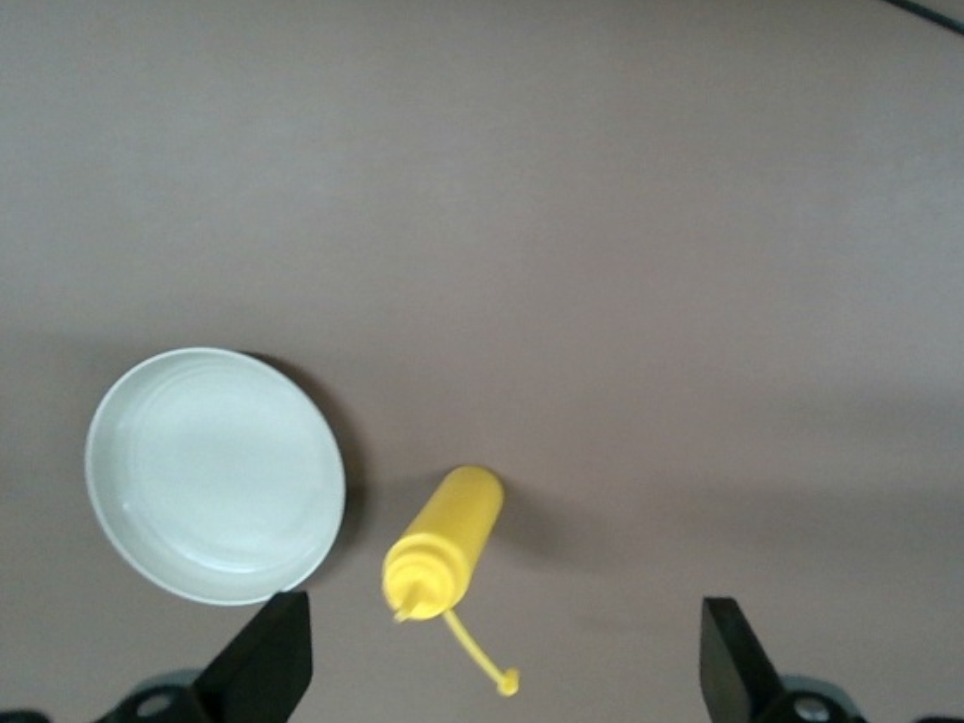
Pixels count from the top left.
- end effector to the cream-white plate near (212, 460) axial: 0.341 m
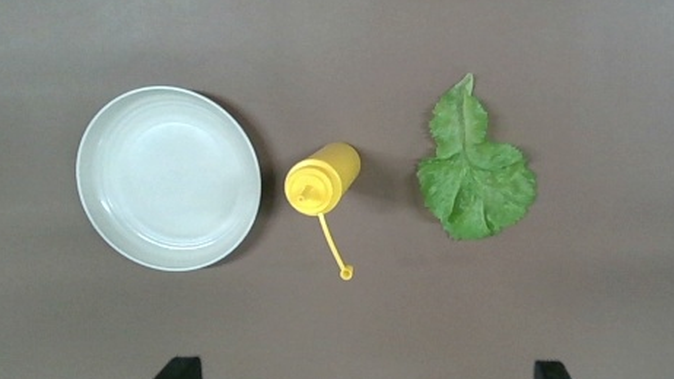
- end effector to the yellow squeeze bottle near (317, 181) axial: 0.290 m
